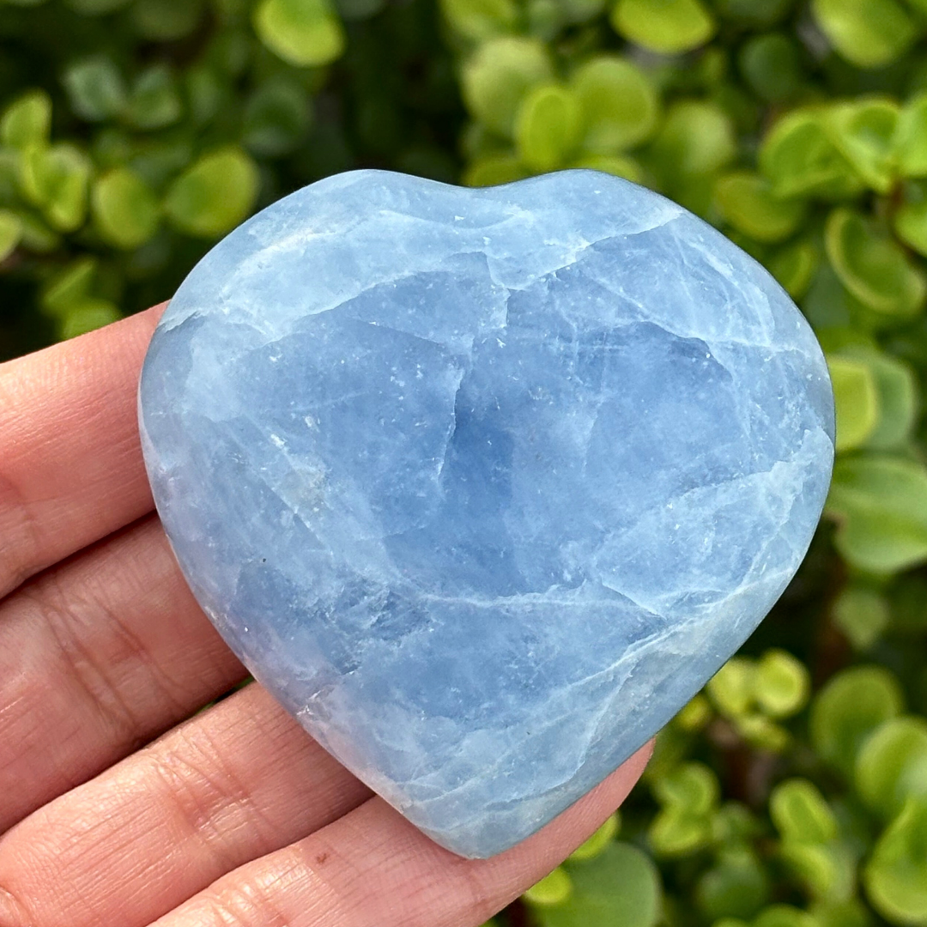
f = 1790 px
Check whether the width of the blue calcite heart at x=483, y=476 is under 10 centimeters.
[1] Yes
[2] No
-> [1]
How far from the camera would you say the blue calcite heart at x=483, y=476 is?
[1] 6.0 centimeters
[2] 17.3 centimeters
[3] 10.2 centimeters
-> [2]
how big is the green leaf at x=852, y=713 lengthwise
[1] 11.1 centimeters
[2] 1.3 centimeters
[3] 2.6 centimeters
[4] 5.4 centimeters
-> [2]
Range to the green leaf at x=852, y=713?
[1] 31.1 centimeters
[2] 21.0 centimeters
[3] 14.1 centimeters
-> [2]
